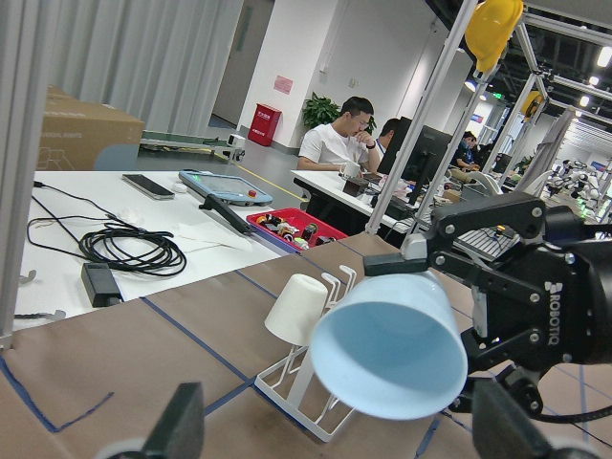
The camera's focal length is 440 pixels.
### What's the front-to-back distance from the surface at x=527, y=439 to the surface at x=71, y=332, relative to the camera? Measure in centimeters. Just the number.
48.5

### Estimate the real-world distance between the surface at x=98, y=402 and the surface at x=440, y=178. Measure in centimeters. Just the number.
173.0

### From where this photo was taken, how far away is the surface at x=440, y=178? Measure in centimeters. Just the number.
196.8

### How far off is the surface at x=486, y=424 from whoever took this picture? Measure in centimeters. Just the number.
13.6

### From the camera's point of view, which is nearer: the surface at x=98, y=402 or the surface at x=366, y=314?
surface at x=366, y=314

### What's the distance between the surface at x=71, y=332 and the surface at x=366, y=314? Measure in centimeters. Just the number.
45.7

